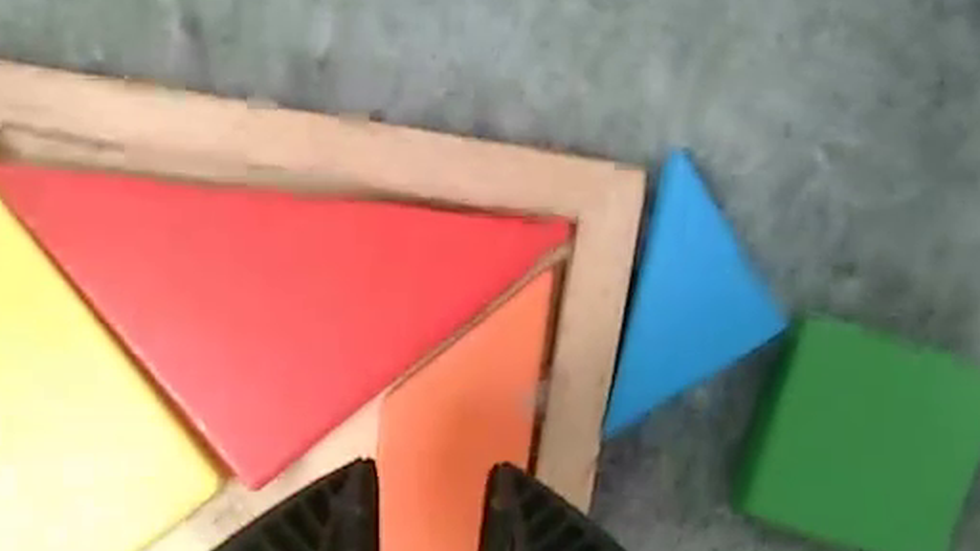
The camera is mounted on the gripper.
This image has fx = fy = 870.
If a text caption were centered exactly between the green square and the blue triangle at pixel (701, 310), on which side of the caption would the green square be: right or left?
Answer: Right
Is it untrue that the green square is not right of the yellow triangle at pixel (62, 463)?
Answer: Yes
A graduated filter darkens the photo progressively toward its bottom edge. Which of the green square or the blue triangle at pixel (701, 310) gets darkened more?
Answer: The green square
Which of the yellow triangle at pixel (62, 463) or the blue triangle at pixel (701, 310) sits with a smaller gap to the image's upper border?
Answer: The blue triangle
